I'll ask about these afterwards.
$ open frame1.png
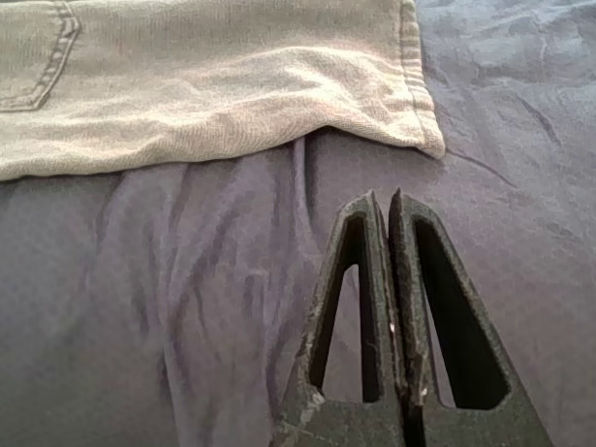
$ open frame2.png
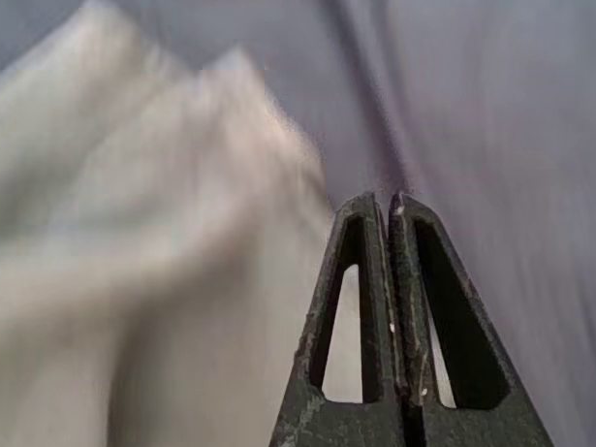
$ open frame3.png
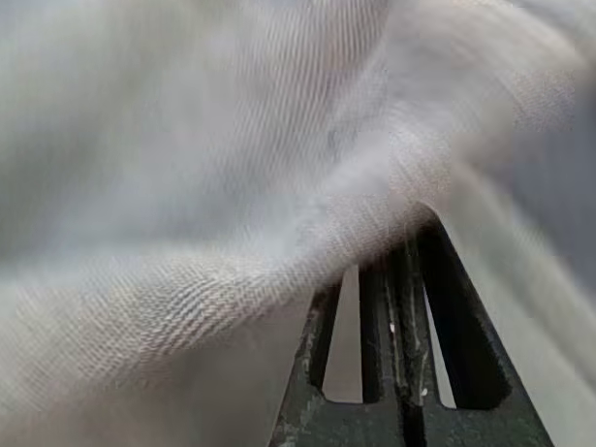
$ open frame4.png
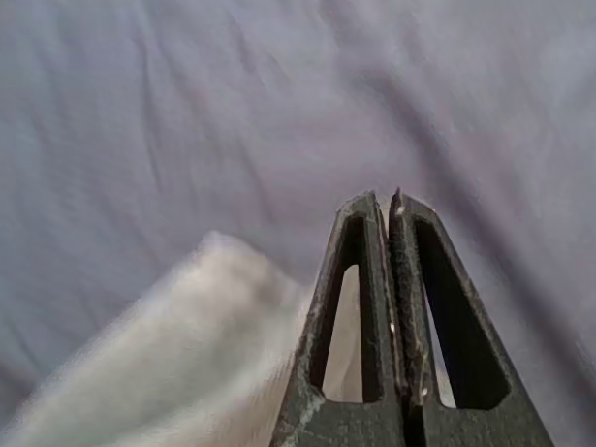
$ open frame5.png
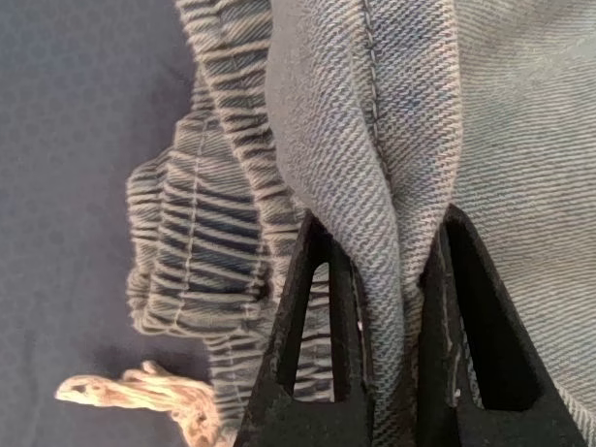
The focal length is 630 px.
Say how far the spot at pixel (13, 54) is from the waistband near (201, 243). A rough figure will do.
126 mm
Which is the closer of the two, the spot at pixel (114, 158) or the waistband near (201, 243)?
the waistband near (201, 243)
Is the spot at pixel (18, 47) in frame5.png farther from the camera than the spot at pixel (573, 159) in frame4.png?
no
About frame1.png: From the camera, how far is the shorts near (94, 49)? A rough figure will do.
472 mm
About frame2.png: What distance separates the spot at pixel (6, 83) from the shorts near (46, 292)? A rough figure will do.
122 mm
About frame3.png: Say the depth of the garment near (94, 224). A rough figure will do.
194 mm
